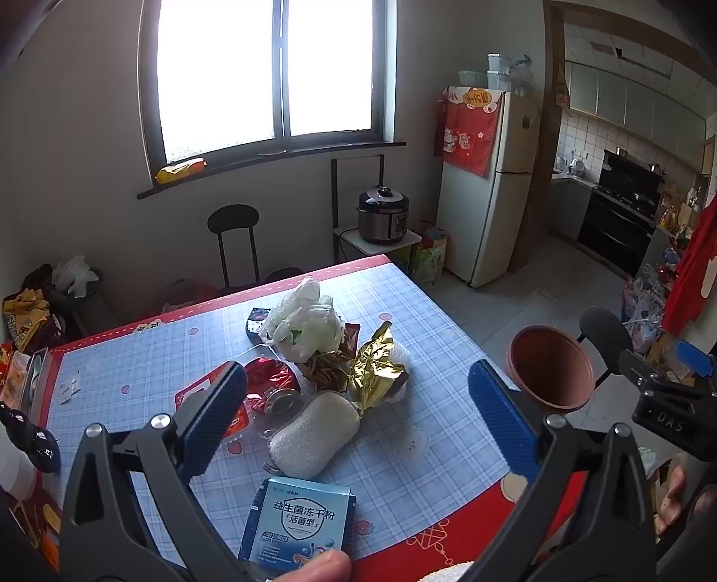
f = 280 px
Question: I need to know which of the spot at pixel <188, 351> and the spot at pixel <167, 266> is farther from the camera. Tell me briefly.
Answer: The spot at pixel <167, 266> sits farther back.

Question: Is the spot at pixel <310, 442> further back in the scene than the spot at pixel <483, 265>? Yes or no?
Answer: No

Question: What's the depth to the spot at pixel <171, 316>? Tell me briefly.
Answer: Estimated at 0.596 m.

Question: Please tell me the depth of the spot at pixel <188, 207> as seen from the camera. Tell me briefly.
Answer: The spot at pixel <188, 207> sits about 1.110 m away.

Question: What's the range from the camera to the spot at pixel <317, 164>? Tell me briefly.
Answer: The spot at pixel <317, 164> sits about 1.406 m away.

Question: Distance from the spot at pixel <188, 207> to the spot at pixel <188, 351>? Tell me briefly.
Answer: I'd say 0.915 m.

